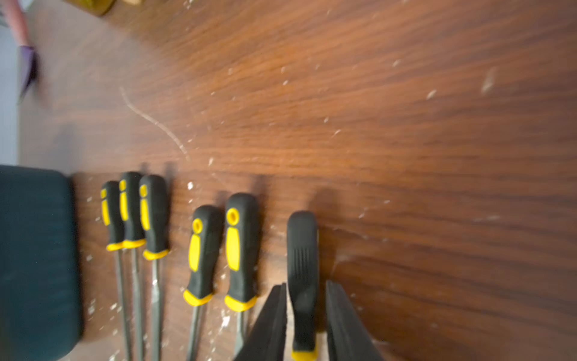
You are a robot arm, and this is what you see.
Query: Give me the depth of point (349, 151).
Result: Maybe 97 mm.
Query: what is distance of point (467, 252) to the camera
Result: Looks like 75 mm.
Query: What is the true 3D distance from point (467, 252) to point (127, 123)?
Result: Somewhere around 276 mm.
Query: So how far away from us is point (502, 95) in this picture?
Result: About 72 mm.
